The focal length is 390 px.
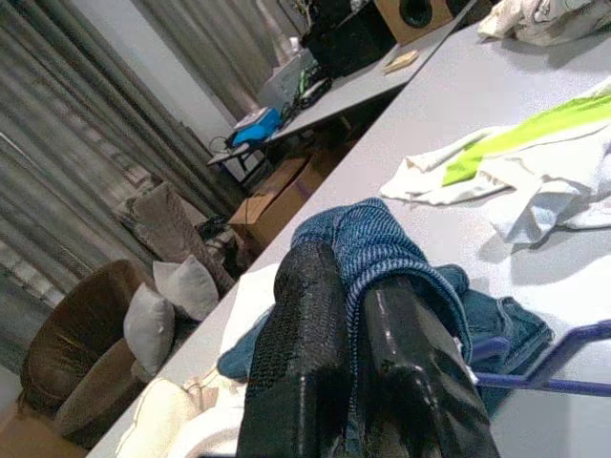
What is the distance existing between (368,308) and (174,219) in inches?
52.75

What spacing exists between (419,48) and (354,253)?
1192mm

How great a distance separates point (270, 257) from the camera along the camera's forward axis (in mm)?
722

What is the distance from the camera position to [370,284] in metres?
0.070

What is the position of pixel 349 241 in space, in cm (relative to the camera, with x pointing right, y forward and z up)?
(0.9, 8.5, -0.3)

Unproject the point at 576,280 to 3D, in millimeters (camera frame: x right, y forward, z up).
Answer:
(217, 310, -41)

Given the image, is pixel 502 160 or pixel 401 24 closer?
pixel 502 160

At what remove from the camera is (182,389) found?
471 millimetres

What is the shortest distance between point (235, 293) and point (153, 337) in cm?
63.4

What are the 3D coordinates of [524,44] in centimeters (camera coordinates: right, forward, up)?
(39.3, 69.5, 33.3)

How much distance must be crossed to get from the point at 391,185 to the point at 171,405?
42.1 centimetres

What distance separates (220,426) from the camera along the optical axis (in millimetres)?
278

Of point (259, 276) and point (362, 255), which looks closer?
point (362, 255)

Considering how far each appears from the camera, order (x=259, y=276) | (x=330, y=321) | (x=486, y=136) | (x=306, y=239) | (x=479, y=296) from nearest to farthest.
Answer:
(x=330, y=321) < (x=306, y=239) < (x=479, y=296) < (x=486, y=136) < (x=259, y=276)

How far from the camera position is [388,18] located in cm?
121.6

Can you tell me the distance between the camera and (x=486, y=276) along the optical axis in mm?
367

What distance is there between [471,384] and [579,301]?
0.299 meters

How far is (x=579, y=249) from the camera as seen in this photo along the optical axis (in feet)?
1.075

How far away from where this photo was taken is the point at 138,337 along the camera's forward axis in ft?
4.011

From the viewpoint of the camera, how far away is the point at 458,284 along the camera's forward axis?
1.092 feet

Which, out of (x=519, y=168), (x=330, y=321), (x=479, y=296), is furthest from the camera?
(x=519, y=168)

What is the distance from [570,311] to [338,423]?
12.12 inches

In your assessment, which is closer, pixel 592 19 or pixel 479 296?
pixel 479 296
